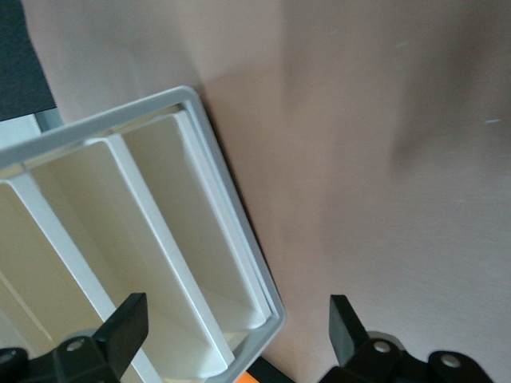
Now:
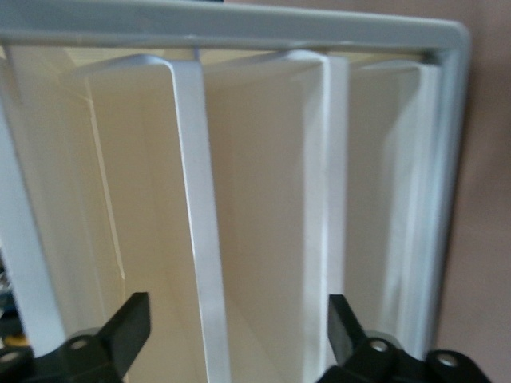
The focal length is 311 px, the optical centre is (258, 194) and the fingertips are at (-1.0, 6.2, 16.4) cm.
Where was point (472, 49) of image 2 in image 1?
[199, 95]
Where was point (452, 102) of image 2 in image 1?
[201, 126]
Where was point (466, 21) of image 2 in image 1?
[190, 82]
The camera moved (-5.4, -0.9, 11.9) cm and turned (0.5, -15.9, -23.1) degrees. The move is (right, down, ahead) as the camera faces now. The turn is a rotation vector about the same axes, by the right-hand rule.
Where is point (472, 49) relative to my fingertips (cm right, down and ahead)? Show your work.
In image 1: (199, 95)
Lens distortion: small
With the camera's turn undone = (199, 95) rotated by (-0.5, 15.9, 23.1) degrees = (327, 100)
Shift in x = 327 - 472 = -145 px
Pixels from centre = 327 - 258 = 69 px
Depth = (focal length × move right - pixels from centre × move ahead) / shift = (311 × (-5.4) - 69 × 11.9) / (-145) = (-1679.4 - 821.1) / (-145) = -2500.5 / (-145) = 17.2 cm
Right of the camera ≈ 12.0 cm
Down from the camera ≈ -8.1 cm
Offset = (right, down, depth) - fingertips = (12.0, -8.1, 17.2) - (-1.0, 6.2, 16.4) = (13.0, -14.3, 0.8) cm
Between the fingers? no
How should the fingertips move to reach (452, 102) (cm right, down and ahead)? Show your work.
In image 1: (201, 126)
Lens distortion: small
With the camera's turn undone = (201, 126) rotated by (-0.5, 15.9, 23.1) degrees = (316, 129)
Shift in x = 316 - 452 = -136 px
Pixels from centre = 316 - 258 = 58 px
Depth = (focal length × move right - pixels from centre × move ahead) / shift = (311 × (-5.4) - 58 × 11.9) / (-136) = (-1679.4 - 690.2) / (-136) = -2369.6 / (-136) = 17.4 cm
Right of the camera ≈ 11.0 cm
Down from the camera ≈ -5.2 cm
Offset = (right, down, depth) - fingertips = (11.0, -5.2, 17.4) - (-1.0, 6.2, 16.4) = (12.0, -11.4, 1.0) cm
Between the fingers? no
